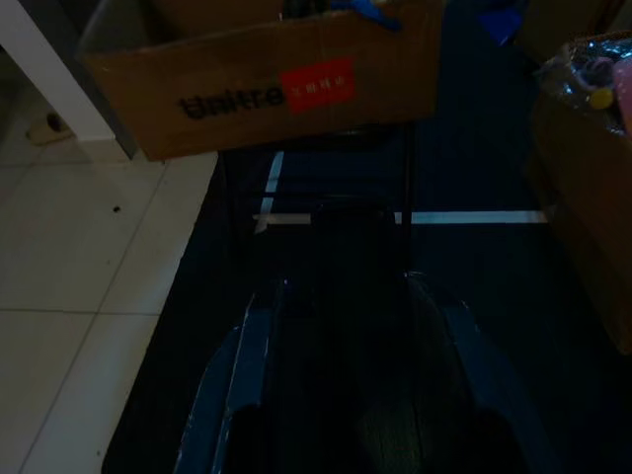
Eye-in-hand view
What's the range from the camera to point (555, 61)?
Point (555, 61) lies at roughly 70.2 cm from the camera.
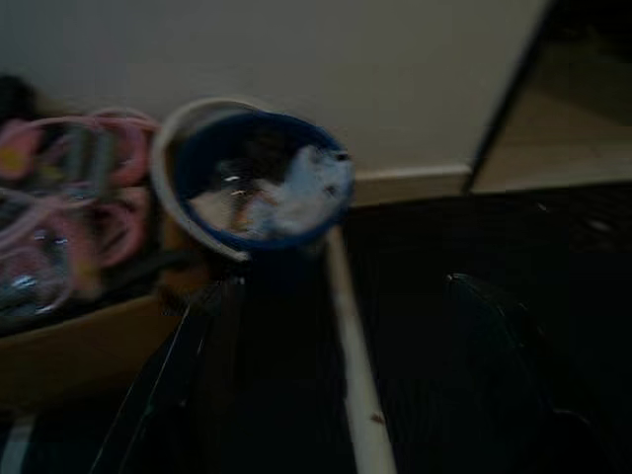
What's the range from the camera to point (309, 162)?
Point (309, 162) lies at roughly 73.2 cm from the camera.
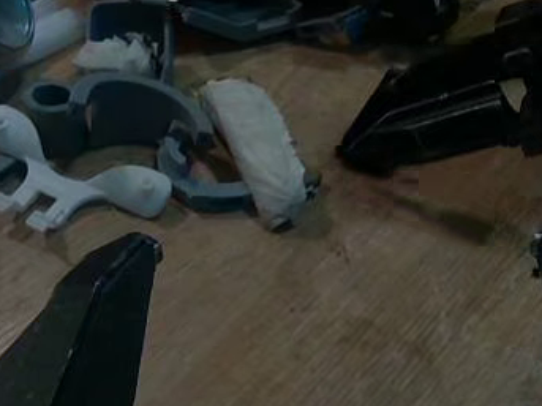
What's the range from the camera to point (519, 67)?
Point (519, 67) lies at roughly 25.9 cm from the camera.
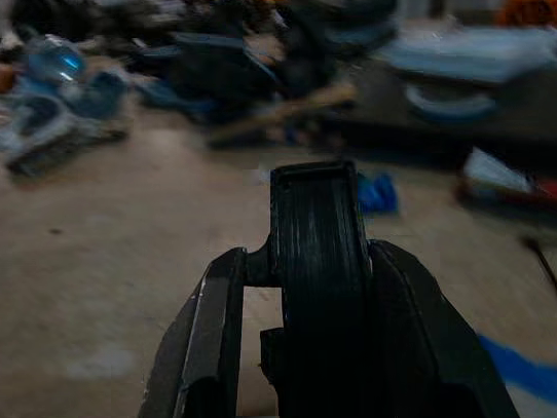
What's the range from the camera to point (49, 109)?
Point (49, 109) lies at roughly 43.2 cm from the camera.
